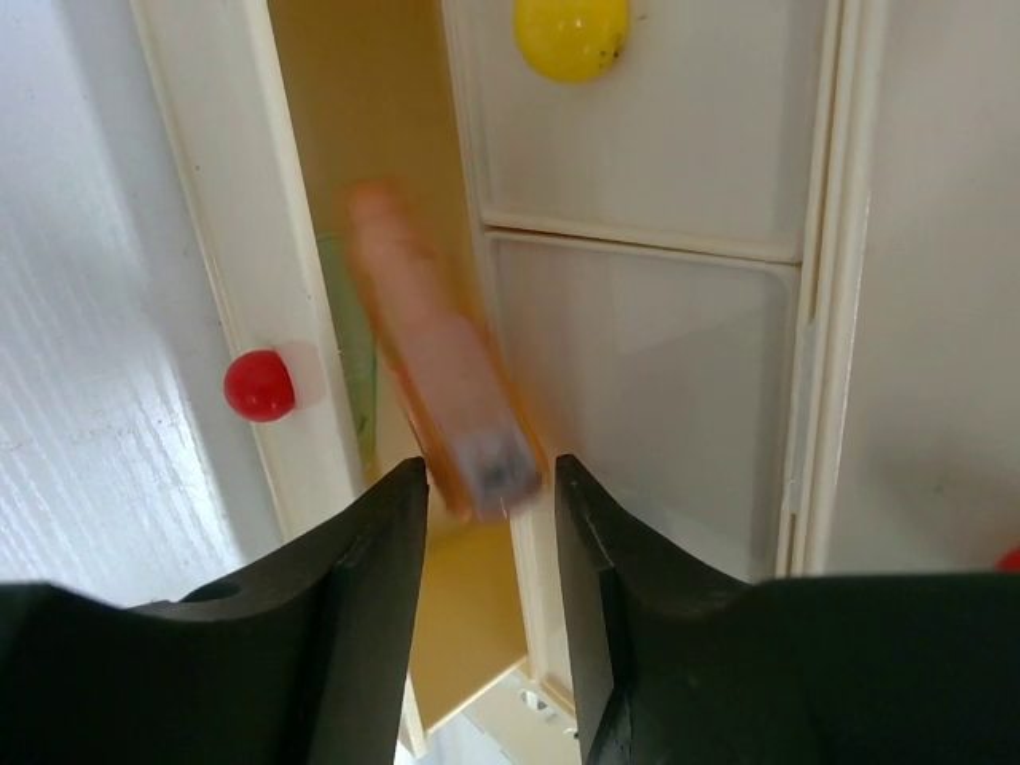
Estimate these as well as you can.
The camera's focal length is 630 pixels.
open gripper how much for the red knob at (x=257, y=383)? 1.8 cm
